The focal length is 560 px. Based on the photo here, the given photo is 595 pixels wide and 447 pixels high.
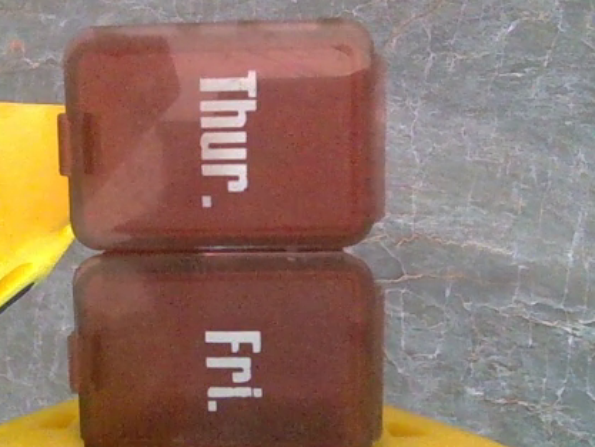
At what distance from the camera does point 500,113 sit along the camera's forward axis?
0.219m

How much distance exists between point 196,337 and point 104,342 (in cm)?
1.2

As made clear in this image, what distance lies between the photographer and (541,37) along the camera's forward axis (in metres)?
0.217

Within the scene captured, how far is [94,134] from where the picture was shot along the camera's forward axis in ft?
0.221

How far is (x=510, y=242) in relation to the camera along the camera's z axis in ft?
0.690

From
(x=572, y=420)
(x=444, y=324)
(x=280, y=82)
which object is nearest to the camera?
(x=280, y=82)

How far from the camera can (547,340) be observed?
0.657ft

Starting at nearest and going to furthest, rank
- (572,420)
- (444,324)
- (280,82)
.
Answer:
(280,82), (572,420), (444,324)

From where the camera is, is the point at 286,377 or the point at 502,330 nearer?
the point at 286,377

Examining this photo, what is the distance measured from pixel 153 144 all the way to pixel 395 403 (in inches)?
6.98

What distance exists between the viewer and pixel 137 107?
0.067 m

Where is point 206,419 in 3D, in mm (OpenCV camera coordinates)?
(-12, 25, 71)

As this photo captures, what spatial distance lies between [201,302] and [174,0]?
0.883 ft

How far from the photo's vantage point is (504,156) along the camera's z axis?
0.216 meters

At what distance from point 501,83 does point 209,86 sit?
0.181 meters

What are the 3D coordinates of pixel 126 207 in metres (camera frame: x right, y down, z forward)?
(-0.021, -0.002, 0.068)

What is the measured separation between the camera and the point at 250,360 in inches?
2.76

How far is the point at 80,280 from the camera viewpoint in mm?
69

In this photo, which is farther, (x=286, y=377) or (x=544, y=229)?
(x=544, y=229)

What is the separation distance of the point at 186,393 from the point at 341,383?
0.020 meters

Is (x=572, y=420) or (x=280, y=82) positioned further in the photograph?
(x=572, y=420)

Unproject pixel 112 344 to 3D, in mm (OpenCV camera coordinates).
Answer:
(-24, 16, 70)

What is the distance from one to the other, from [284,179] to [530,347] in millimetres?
164
